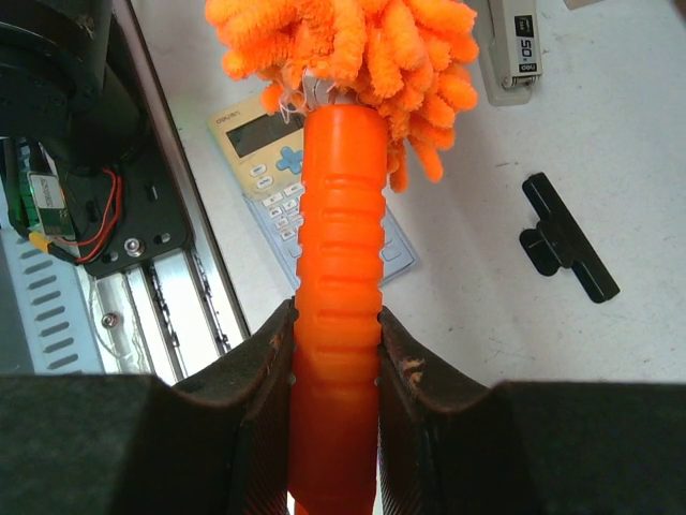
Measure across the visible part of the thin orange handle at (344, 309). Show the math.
Physical span ≈ 2.3 cm
Opposite edges: (297, 308), (378, 311)
Span in the image = √((378 − 297)² + (311 − 308)²) = 81 px
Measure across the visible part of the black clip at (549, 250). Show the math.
Physical span ≈ 4.1 cm
Opposite edges: (533, 262), (580, 230)
Span in the image = √((580 − 533)² + (262 − 230)²) = 57 px
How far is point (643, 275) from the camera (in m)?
0.300
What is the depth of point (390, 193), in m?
0.305
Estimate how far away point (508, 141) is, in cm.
32.0
